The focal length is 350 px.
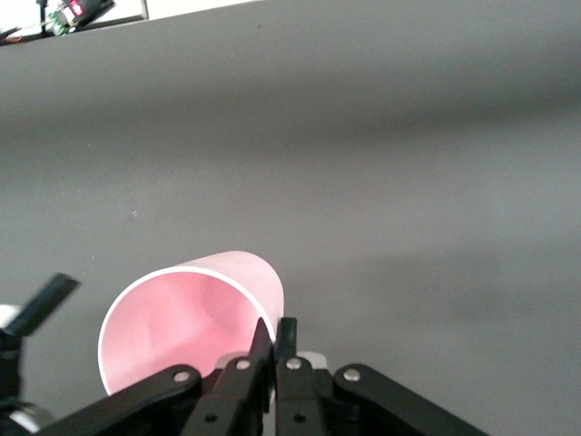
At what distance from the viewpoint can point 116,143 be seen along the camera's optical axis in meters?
0.458

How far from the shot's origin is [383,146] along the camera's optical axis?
434mm

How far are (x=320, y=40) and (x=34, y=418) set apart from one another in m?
0.462

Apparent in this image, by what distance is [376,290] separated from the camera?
0.439 meters

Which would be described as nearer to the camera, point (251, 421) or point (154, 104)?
point (251, 421)

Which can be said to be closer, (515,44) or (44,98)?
(515,44)

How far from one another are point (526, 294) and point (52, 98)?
65.8 cm

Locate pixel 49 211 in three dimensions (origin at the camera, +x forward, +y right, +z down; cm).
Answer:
(46.7, -32.7, -1.1)

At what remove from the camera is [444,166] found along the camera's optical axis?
0.429 metres

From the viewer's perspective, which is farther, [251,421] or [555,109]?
[555,109]

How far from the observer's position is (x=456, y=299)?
0.432 m

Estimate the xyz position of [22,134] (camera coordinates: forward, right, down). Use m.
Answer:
(0.467, -0.364, -0.113)

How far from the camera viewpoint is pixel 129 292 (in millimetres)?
153

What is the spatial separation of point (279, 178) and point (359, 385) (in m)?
0.356

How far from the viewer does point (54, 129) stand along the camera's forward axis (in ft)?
1.521

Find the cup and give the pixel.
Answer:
(177, 337)

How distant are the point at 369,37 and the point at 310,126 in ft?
0.429

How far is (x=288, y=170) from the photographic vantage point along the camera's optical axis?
1.452ft
